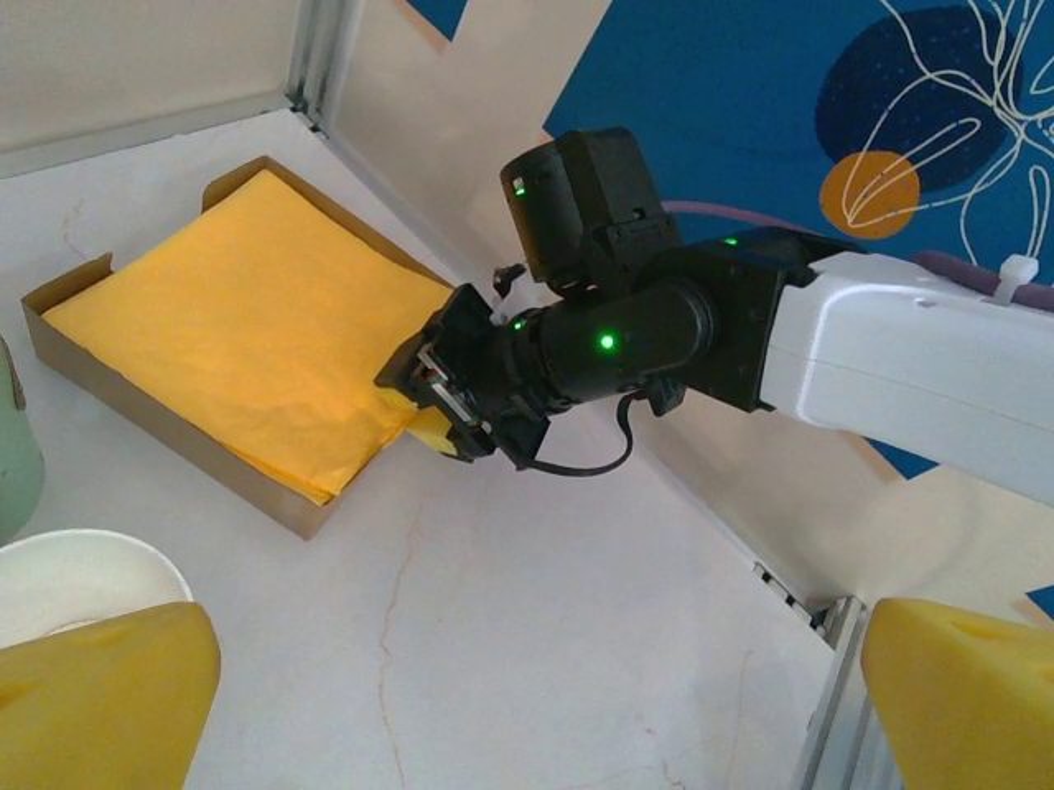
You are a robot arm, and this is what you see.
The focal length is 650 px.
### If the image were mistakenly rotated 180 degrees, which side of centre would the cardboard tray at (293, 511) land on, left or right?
right

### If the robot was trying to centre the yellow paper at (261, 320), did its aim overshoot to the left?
no

